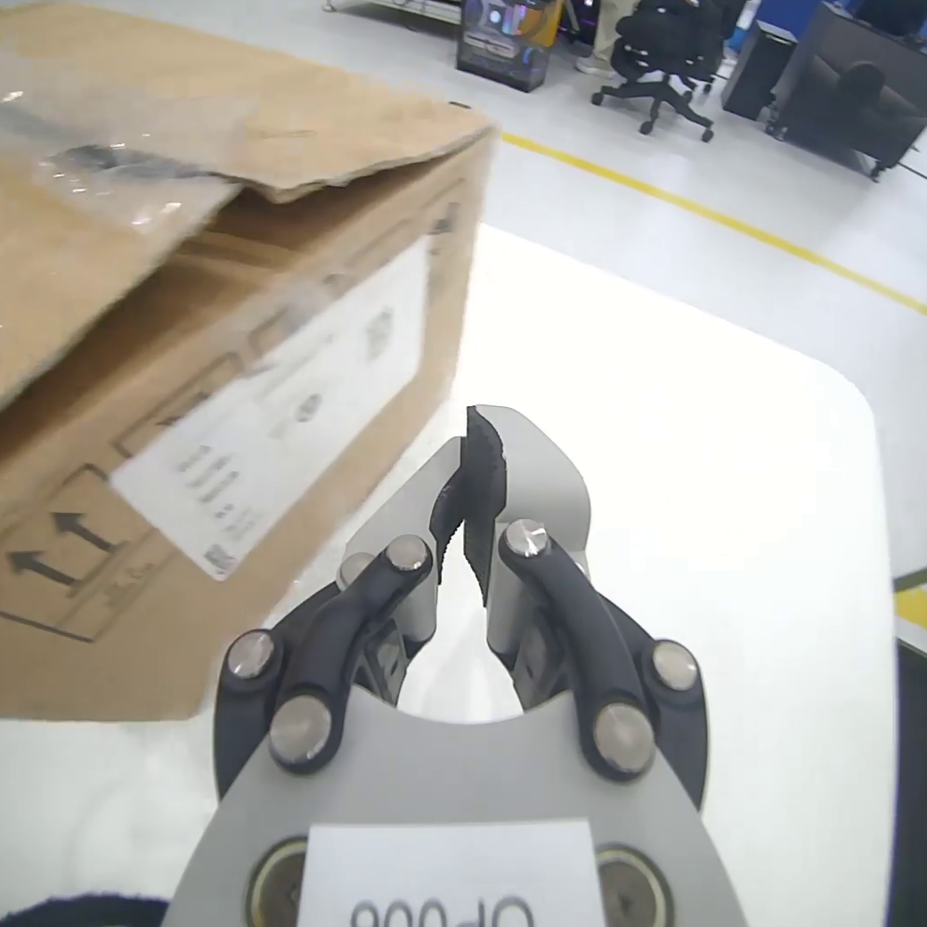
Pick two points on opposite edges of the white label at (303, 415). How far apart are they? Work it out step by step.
Real size: about 12.8 cm
Edges: (162, 531), (424, 317)
Apparent size = sqrt((424 - 162)^2 + (531 - 317)^2) = 338 px
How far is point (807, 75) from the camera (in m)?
2.13
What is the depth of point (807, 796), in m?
0.20
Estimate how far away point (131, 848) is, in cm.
15.9
